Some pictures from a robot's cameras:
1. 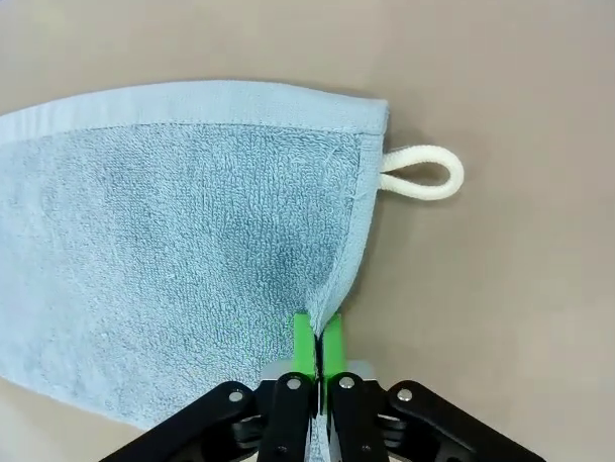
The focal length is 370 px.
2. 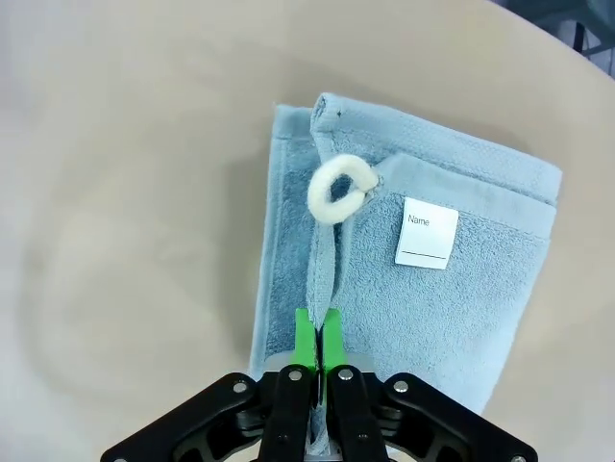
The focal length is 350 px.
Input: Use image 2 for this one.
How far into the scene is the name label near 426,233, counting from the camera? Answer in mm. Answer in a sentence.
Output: The name label near 426,233 sits about 159 mm away.
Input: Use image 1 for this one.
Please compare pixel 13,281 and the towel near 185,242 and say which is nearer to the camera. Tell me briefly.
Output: Should be the towel near 185,242.
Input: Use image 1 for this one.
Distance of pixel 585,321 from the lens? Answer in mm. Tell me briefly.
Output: Close to 137 mm.
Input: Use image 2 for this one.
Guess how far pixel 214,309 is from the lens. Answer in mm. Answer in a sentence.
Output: Pixel 214,309 sits about 198 mm away.
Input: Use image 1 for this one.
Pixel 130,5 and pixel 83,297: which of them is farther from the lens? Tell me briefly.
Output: Pixel 83,297, I'd say.
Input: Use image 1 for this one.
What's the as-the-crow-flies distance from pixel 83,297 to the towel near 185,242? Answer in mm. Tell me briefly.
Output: Looks like 72 mm.
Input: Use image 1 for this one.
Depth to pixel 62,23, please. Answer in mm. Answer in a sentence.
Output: That's 131 mm.
